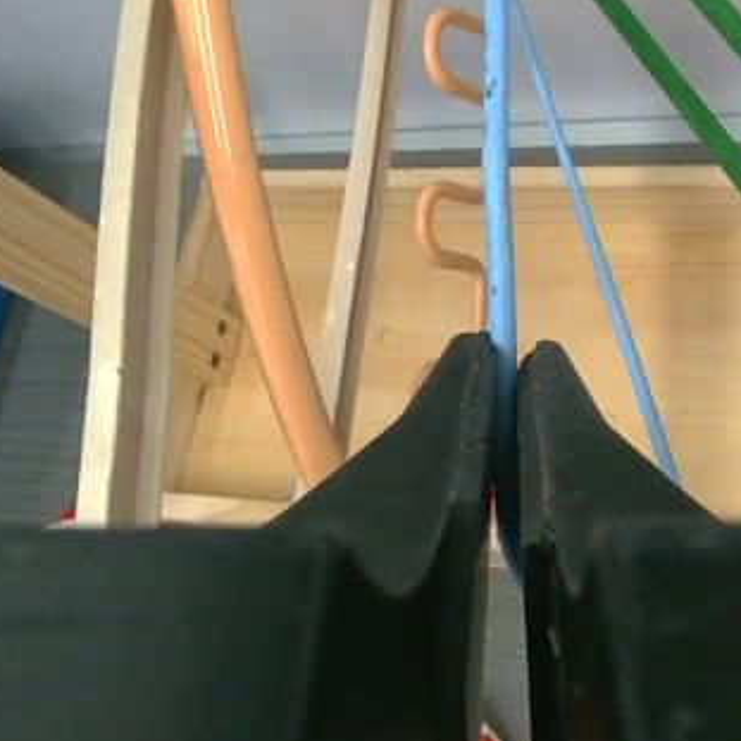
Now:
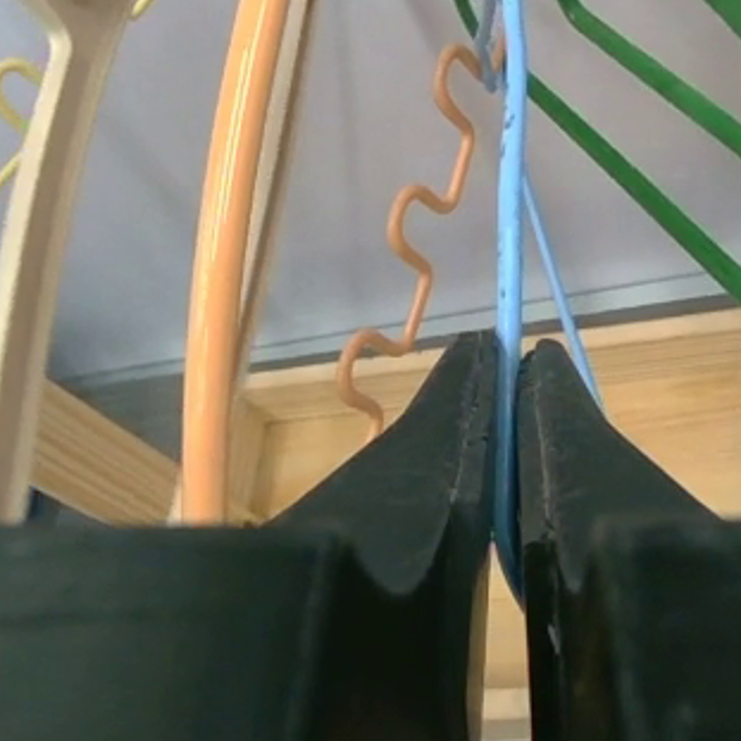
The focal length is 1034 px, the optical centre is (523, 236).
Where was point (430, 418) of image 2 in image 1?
on the gripper
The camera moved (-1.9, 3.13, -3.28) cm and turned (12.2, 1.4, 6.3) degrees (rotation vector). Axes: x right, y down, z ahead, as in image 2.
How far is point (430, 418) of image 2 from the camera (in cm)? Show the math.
Same point in image 1: it moves with the camera, so can't triangulate
Estimated depth ≈ 10.7 cm
